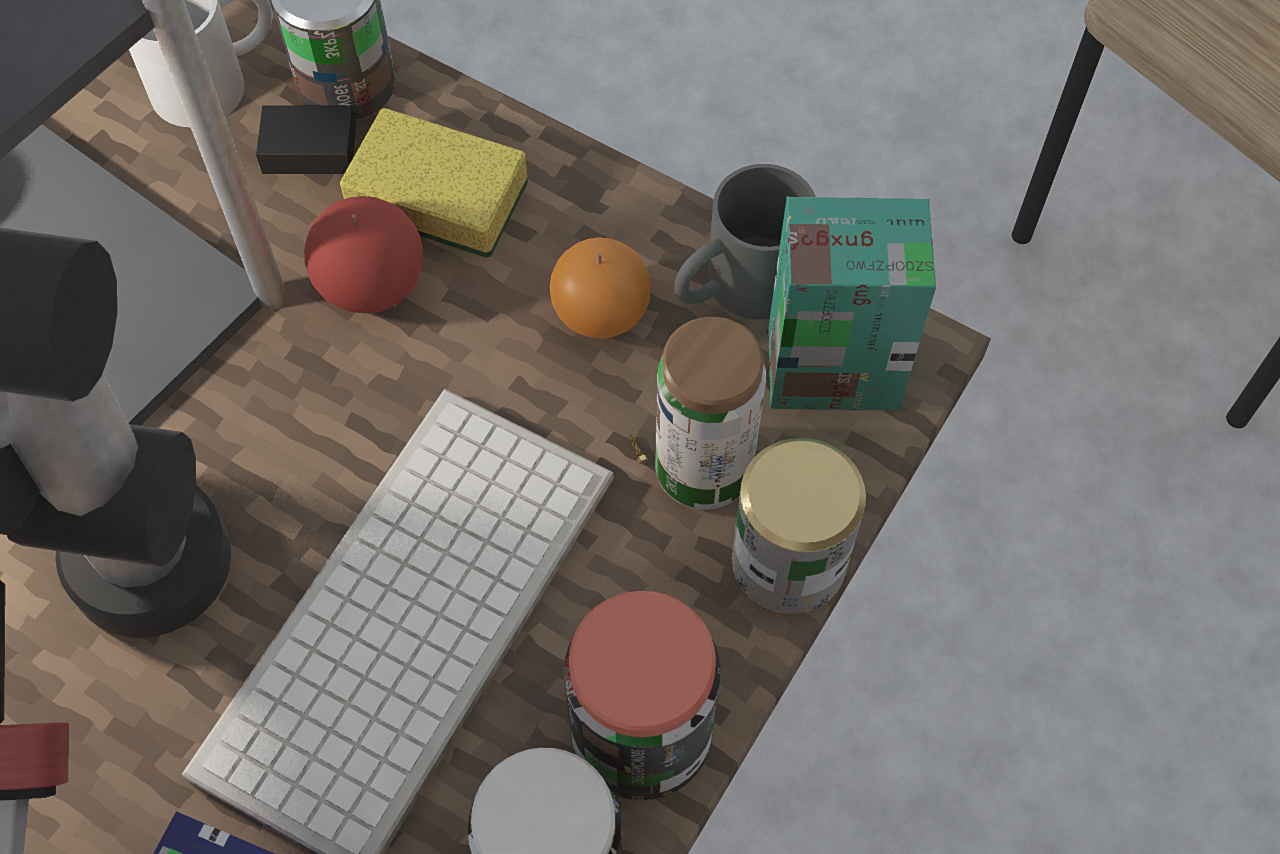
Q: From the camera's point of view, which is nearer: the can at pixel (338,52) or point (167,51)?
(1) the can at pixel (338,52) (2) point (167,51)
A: (2)
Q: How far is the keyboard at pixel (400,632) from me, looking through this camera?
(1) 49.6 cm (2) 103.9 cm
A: (2)
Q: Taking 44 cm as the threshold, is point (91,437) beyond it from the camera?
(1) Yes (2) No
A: (1)
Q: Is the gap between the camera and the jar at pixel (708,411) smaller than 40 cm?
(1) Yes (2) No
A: (2)
